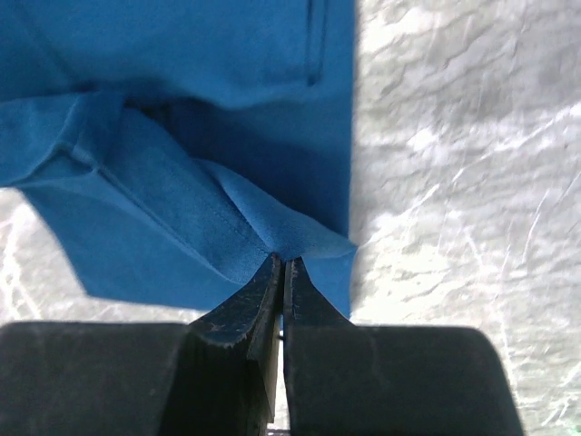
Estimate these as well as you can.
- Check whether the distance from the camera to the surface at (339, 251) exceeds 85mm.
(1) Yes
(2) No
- 1
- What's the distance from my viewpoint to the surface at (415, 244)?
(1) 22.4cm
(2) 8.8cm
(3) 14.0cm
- 1
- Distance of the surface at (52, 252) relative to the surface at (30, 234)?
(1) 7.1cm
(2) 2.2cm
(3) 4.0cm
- 2
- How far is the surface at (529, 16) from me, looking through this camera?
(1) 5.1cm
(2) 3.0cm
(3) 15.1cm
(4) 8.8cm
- 3
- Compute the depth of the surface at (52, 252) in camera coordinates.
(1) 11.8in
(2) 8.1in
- 1
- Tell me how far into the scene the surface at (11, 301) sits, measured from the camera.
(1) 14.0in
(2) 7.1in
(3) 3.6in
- 1
